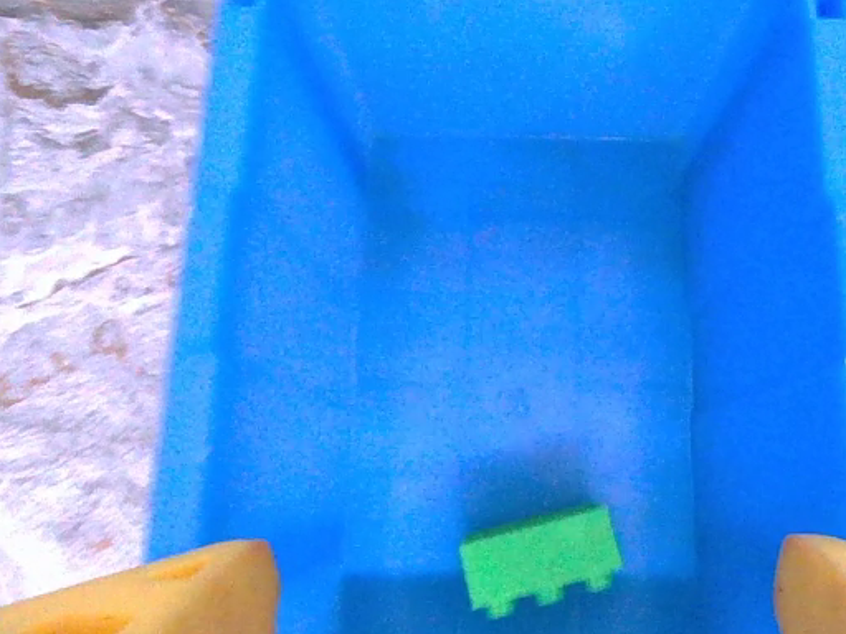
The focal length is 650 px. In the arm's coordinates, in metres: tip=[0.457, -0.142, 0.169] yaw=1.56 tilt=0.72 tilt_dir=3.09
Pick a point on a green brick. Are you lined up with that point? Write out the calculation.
Green brick: pixel (539, 558)
Where the gripper would land if it went straight down: (511, 540)
Gap right in the image: about 0.008 m
Gap up in the image: about -0.005 m
Image right, in the arm's axes = (cos(yaw), sin(yaw)) = (cos(1.56), sin(1.56)) = (0.011, 1.000)
Image up, in the arm's axes = (-sin(yaw), cos(yaw)) = (-1.000, 0.011)
Move = gap right * image right + gap up * image up = 0.008 * (0.011, 1.000) + (-0.005) * (-1.000, 0.011) = (0.005, 0.008) m
Target = tip + move = (0.457, -0.142) + (0.005, 0.008) = (0.462, -0.134) m
Length of the move = sqrt(0.005^2 + 0.008^2) = 0.009 m
Lined up (within 0.02 m)? 0.009 < 0.02, so yes
